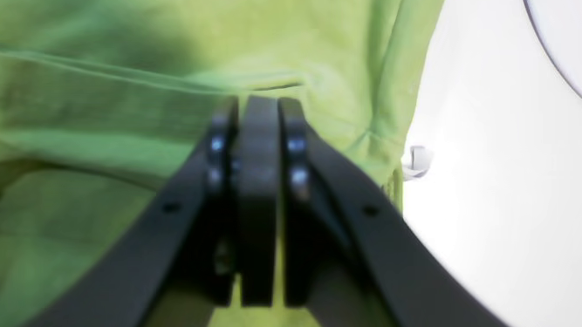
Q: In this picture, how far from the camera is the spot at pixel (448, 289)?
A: The spot at pixel (448, 289) sits about 0.068 metres away.
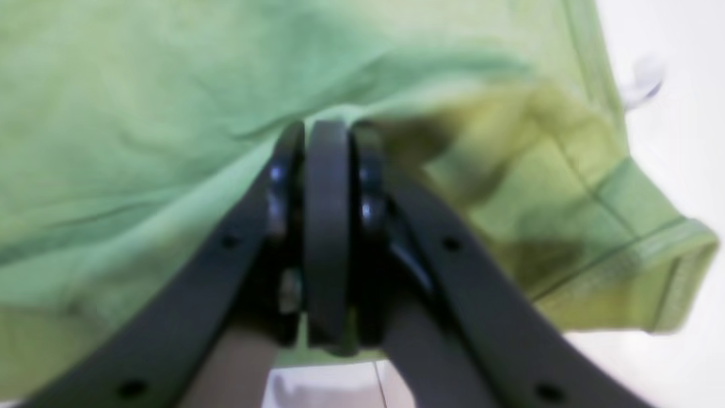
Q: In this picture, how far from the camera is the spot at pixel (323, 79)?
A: The spot at pixel (323, 79) sits about 0.199 metres away.
